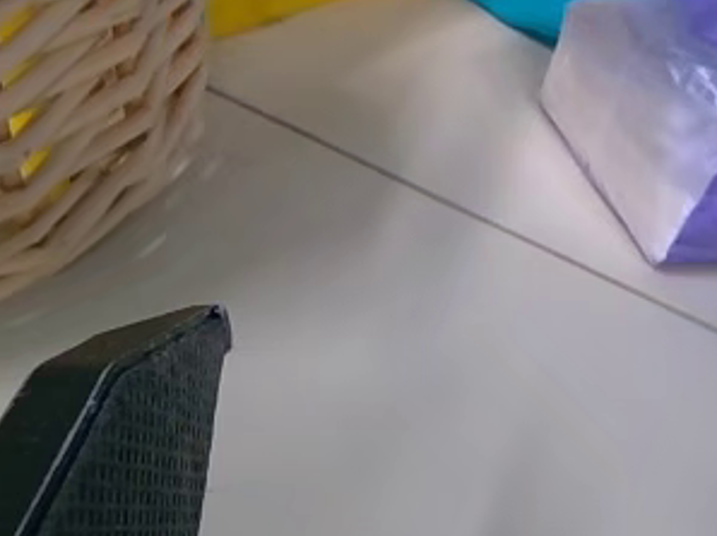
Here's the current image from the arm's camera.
depth check: the spot at pixel (63, 441) vs the spot at pixel (275, 13), which is farther
Answer in a sentence.
From the camera's viewpoint, the farther of the spot at pixel (63, 441) and the spot at pixel (275, 13) is the spot at pixel (275, 13).
Depth estimate for the spot at pixel (530, 347), please. Answer in a sentence.
The estimated depth of the spot at pixel (530, 347) from the camera is 22.6 cm.
What depth would a depth sensor at the camera report for the spot at pixel (492, 491)? Answer in a sentence.
The spot at pixel (492, 491) has a depth from the camera of 18.7 cm.
